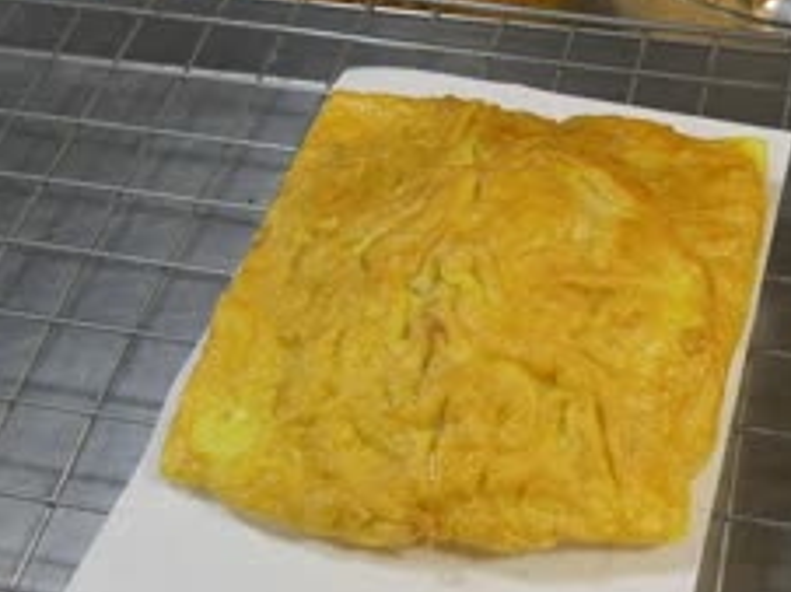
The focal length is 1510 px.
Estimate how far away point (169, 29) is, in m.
0.70
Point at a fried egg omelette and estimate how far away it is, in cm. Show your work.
Position in the image: (477, 331)
Edge pixels: (169, 436), (757, 239)
Span in pixels = √((757 − 169)² + (436 − 239)²) = 620 px
True span ≈ 22.0 cm
Depth = focal length × true span / span in pixels = 1510 × 22.0 / 620 = 53.6 cm
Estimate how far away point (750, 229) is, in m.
0.57
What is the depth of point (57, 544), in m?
0.55
